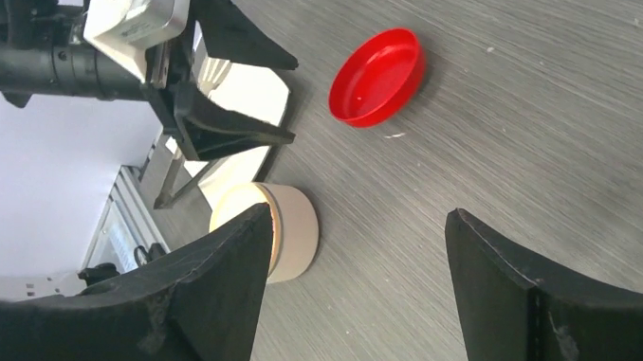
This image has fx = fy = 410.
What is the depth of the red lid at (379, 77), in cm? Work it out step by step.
Physical span ≈ 11.2 cm
Endpoints: (337, 120), (418, 39)
Apparent span = √((418 - 337)² + (120 - 39)²) = 115 px
Depth = focal length × physical span / apparent span = 410 × 11.2 / 115 = 39.9 cm
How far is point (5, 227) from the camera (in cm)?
73.6
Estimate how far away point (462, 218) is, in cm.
12.9
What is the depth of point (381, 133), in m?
0.435
